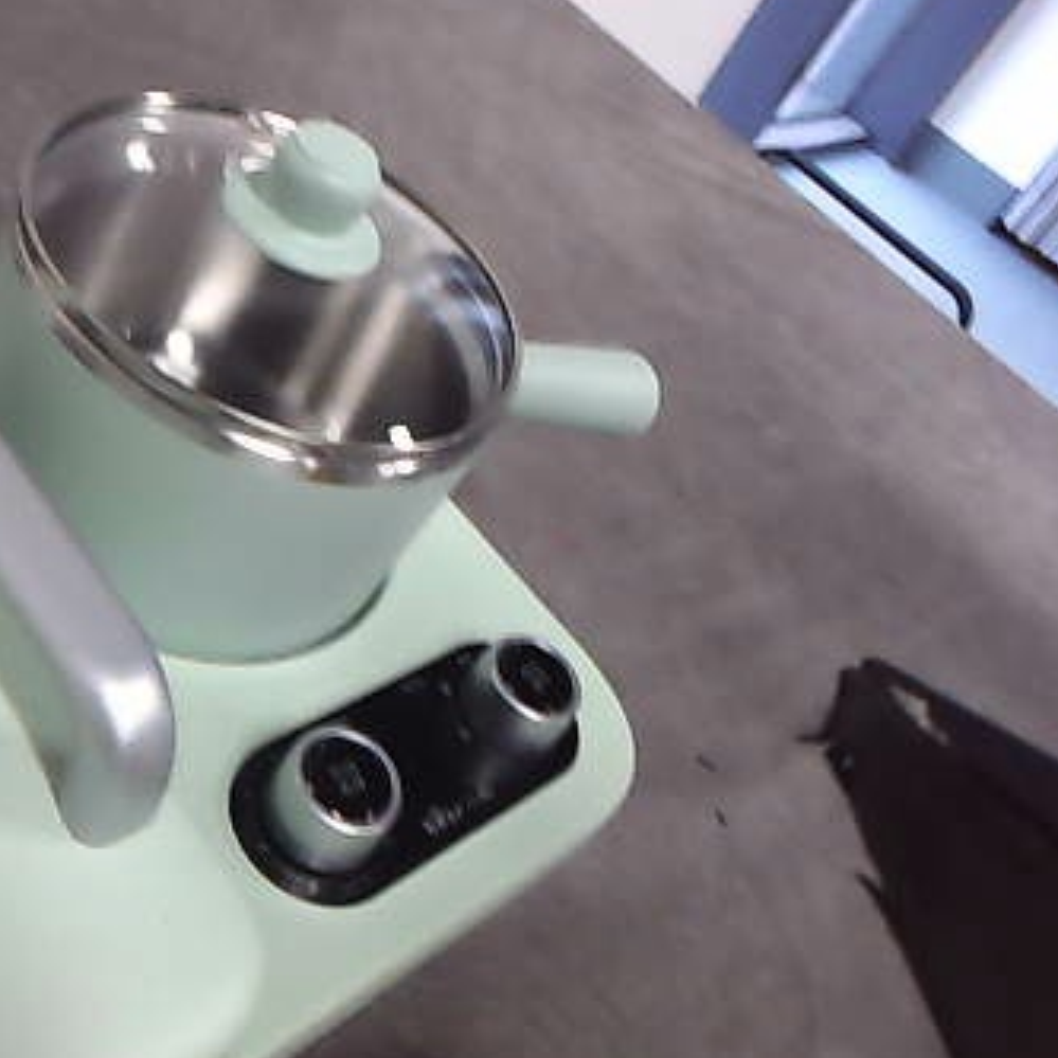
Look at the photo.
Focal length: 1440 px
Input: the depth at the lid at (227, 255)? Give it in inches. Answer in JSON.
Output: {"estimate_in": 15.7}
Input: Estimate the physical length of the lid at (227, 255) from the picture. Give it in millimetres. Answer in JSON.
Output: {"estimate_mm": 153}
